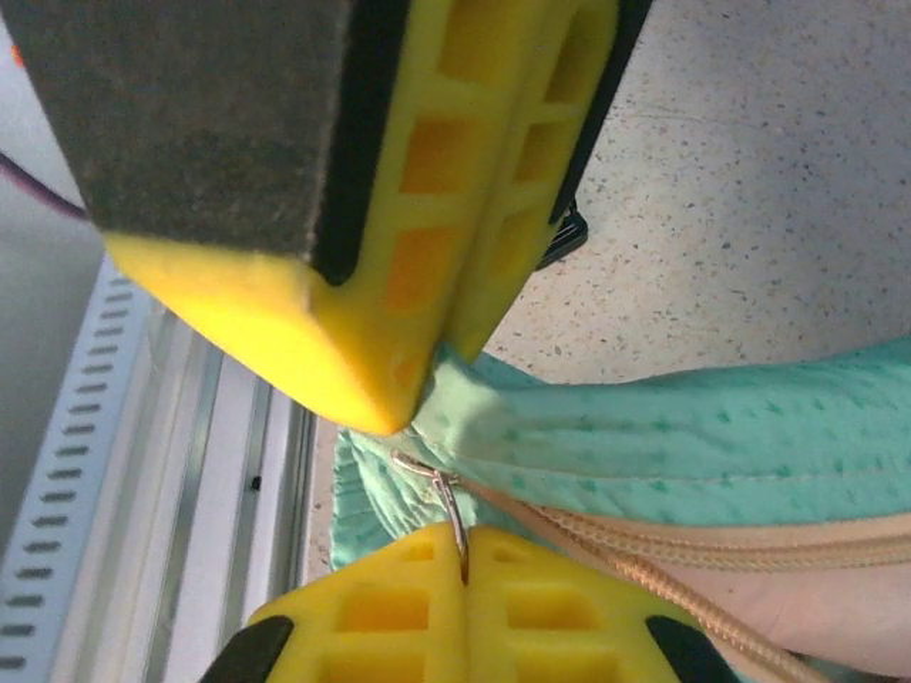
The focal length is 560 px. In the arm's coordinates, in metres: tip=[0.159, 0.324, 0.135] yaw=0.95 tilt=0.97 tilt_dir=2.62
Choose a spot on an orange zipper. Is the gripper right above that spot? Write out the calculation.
Orange zipper: at (641, 547)
Going straight down, the gripper lands at: (516, 607)
Error right in the picture ≈ 0.032 m
Error up in the picture ≈ 0.004 m
Picture right, in the arm's axes = (cos(yaw), sin(yaw)) = (cos(0.95), sin(0.95)) = (0.582, 0.813)
Picture up, in the arm's axes = (-sin(yaw), cos(yaw)) = (-0.813, 0.582)
Move = error right · picture right + error up · picture up = 0.032 · (0.582, 0.813) + 0.004 · (-0.813, 0.582) = (0.015, 0.028) m
Target = tip + move = (0.159, 0.324) + (0.015, 0.028) = (0.174, 0.352) m
Distance to move = √(0.015² + 0.028²) = 0.032 m
Lined up (within 0.02 m)? 0.032 ≥ 0.02, so no
